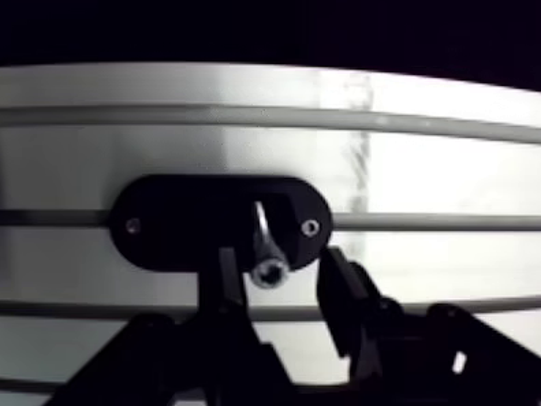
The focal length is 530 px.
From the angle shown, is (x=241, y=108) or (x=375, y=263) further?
(x=375, y=263)

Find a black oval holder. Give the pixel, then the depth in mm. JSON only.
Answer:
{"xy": [171, 223], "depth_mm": 234}

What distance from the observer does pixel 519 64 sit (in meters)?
0.26

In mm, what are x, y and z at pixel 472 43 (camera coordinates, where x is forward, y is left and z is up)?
(249, -106, 82)

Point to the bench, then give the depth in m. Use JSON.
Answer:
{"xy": [514, 175], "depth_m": 0.269}

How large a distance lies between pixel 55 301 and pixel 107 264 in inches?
1.39

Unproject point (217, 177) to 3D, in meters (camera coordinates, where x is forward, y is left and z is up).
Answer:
(0.240, 0.024, 0.012)

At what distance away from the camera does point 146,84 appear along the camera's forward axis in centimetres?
22.9

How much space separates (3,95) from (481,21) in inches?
9.50

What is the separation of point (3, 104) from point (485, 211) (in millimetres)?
252

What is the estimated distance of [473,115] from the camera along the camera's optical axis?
25.6 centimetres

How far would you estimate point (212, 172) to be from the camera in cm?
24.3

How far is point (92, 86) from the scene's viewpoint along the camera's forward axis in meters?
0.23

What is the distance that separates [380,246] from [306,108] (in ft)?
0.26

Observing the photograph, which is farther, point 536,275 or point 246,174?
point 536,275

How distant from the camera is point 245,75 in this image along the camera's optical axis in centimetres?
23.5

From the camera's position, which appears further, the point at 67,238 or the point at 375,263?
the point at 375,263

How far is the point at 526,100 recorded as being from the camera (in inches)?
10.24

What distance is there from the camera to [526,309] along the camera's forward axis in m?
0.29
